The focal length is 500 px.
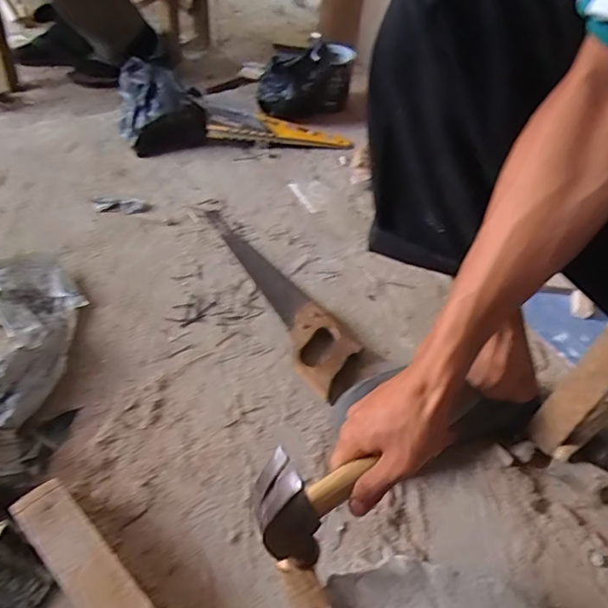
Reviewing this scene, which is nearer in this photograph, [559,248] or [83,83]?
[559,248]

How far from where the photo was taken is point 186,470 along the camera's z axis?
58.7 cm

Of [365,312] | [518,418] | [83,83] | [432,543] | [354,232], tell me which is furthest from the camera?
[83,83]

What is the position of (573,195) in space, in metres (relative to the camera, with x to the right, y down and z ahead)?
(0.190, -0.077, 0.343)

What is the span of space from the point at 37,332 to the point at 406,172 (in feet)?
1.650

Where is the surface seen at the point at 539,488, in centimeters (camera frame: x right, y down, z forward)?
(28.3, 22.1, 59.8)

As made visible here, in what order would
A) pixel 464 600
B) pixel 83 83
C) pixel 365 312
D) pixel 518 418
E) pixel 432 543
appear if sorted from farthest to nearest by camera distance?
pixel 83 83, pixel 365 312, pixel 518 418, pixel 432 543, pixel 464 600

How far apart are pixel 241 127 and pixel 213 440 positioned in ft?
2.301

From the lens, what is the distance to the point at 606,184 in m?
0.341

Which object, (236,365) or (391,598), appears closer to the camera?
(391,598)

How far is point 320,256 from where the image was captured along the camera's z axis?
854 mm

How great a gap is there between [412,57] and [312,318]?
40.8 cm

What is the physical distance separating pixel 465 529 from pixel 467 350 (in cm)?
29.2

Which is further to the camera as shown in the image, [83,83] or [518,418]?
[83,83]

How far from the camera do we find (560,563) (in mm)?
542

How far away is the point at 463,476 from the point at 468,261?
321mm

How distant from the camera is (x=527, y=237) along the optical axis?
1.157 feet

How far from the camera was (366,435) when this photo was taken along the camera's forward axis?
15.38 inches

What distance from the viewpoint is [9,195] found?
873 millimetres

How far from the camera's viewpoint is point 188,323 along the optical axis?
734 mm

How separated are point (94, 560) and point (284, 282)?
45.4cm

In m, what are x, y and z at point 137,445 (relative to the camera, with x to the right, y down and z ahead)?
(-0.198, 0.168, 0.603)

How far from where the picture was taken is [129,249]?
0.828 m
